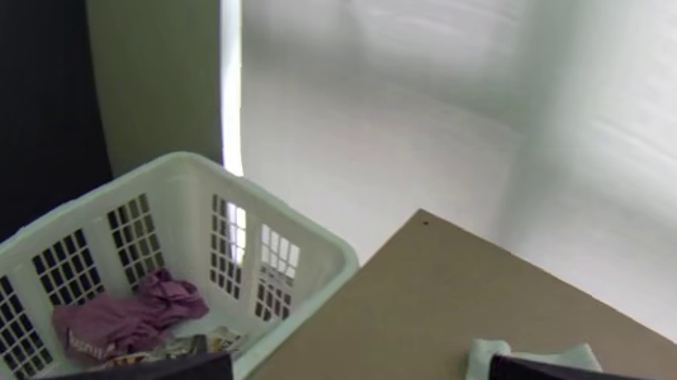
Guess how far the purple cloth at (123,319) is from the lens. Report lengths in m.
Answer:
~0.621 meters
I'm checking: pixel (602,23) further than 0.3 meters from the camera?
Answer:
Yes
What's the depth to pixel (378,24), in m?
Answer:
~0.596 meters
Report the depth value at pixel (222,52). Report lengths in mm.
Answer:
~770 millimeters
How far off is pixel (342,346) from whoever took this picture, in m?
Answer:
~0.432 meters
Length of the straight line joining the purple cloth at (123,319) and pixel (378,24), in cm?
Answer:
~59.4 centimeters
